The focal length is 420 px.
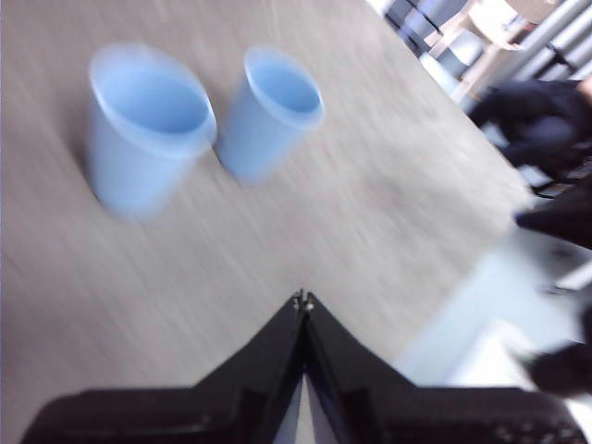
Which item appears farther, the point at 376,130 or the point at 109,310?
the point at 376,130

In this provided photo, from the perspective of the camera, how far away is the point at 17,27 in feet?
1.346

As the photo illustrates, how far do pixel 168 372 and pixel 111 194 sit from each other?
0.482 feet

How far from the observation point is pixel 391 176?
0.616 meters

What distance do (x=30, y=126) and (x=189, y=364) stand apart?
0.245 metres

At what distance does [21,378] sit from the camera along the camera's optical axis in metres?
0.265

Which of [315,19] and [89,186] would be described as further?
[315,19]

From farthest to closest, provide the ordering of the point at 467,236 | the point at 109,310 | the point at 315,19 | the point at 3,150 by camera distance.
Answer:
the point at 315,19, the point at 467,236, the point at 3,150, the point at 109,310

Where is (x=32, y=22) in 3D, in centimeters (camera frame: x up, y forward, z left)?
(20.2, 42.4, 27.3)

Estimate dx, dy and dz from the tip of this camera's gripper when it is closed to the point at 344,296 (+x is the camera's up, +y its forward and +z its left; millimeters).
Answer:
(-51, 311, -44)

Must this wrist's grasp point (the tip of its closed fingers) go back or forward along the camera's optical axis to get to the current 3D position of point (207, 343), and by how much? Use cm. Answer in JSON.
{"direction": "forward", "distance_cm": 20.7}

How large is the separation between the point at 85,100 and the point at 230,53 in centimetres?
22.5

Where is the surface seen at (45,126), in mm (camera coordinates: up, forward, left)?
(85, 371, 226)

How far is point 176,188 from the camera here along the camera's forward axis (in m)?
0.405

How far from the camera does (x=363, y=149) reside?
61.6cm

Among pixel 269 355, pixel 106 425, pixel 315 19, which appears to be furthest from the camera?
pixel 315 19

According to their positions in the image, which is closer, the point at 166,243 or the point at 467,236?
the point at 166,243

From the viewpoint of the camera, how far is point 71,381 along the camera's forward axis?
0.278 meters

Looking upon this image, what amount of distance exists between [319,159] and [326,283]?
18.1 cm

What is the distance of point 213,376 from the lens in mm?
84

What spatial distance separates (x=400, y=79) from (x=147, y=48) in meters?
0.498

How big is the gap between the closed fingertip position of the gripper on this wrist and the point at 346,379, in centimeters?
5.3

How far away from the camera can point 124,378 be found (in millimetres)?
296

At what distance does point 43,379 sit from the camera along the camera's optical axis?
27.1cm

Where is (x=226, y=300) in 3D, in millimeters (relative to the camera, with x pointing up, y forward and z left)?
(-68, 369, 68)

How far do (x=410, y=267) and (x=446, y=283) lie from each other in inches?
2.35

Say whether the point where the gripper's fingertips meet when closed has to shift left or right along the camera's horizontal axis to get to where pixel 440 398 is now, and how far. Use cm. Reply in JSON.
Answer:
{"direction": "right", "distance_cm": 1.8}
